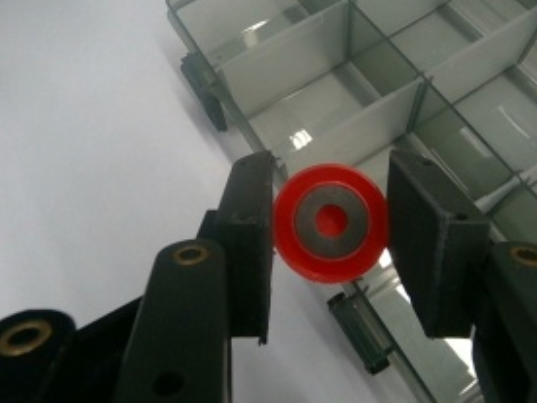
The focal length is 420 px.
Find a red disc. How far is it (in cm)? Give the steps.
Pixel: (323, 269)
Opposite edges: (330, 164), (330, 281)
Apparent size = 281 - 164 = 117 px
Physical size ≈ 2.4 cm
Distance = focal length · physical size / apparent size = 420 · 2.4 / 117 = 8.6 cm
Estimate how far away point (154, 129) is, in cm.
20.6
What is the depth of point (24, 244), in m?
0.19
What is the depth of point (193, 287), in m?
0.06
